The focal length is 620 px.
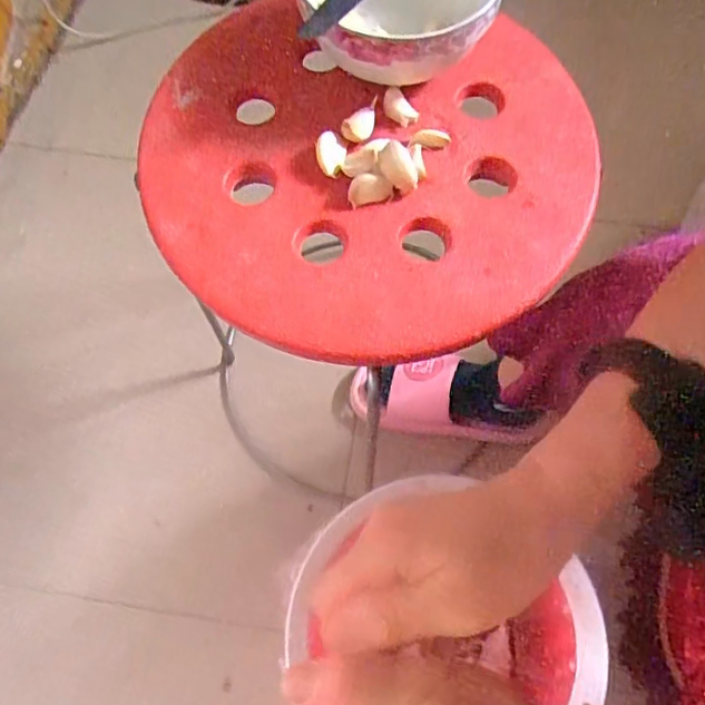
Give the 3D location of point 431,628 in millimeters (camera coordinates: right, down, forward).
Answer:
(32, 110, 248)

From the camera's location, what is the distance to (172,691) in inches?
29.50

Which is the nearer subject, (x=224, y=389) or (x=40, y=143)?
(x=224, y=389)

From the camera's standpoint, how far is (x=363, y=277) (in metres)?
0.37

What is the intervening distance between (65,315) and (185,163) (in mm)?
560

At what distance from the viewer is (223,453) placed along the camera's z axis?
2.669 feet

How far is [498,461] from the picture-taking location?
754 millimetres

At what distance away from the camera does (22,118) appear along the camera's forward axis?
0.94 meters

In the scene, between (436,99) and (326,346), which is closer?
(326,346)

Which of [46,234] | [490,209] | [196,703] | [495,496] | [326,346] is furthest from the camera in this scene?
[46,234]

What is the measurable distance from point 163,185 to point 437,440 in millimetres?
475

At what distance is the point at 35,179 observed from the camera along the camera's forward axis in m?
0.95

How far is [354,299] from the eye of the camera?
363 millimetres

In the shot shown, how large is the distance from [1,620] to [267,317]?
0.65 m

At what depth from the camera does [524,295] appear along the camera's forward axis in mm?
370

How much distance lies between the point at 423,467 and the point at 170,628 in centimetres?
37.1

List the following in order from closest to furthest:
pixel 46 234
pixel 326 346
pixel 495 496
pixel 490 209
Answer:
1. pixel 495 496
2. pixel 326 346
3. pixel 490 209
4. pixel 46 234

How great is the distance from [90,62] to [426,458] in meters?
0.80

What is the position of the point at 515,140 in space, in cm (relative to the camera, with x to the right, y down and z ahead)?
(11.1, -14.5, 42.0)

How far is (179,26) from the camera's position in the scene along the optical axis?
1.08m

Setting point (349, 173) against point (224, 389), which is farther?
point (224, 389)

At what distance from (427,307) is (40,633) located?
0.68m

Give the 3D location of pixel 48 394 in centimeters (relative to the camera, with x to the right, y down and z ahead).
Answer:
(-41.6, 5.8, 85.4)
